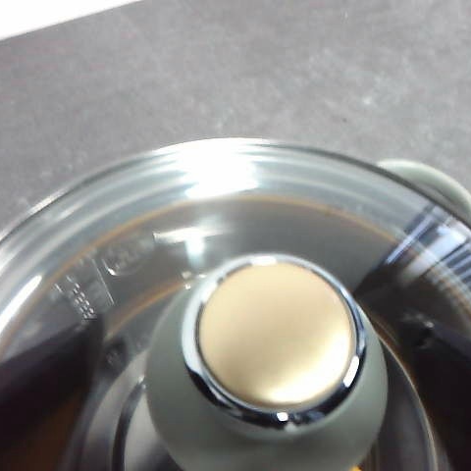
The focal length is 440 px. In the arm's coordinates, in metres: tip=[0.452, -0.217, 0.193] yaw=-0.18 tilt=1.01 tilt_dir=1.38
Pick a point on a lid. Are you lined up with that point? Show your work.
Lid: at (79, 282)
Where the gripper would land if lowered vertically: (253, 326)
Gap right in the picture ≈ -0.073 m
Gap up in the picture ≈ 0.042 m
Picture right, in the arm's axes = (cos(yaw), sin(yaw)) = (cos(-0.18), sin(-0.18)) = (0.984, -0.179)
Picture up, in the arm's axes = (-sin(yaw), cos(yaw)) = (0.179, 0.984)
Move = gap right × picture right + gap up × picture up = -0.073 × (0.984, -0.179) + 0.042 × (0.179, 0.984) = (-0.064, 0.054) m
Target = tip + move = (0.452, -0.217) + (-0.064, 0.054) = (0.388, -0.163) m
Length of the move = √((-0.064)² + 0.054²) = 0.084 m
Lined up (within 0.02 m)? 0.084 ≥ 0.02, so no
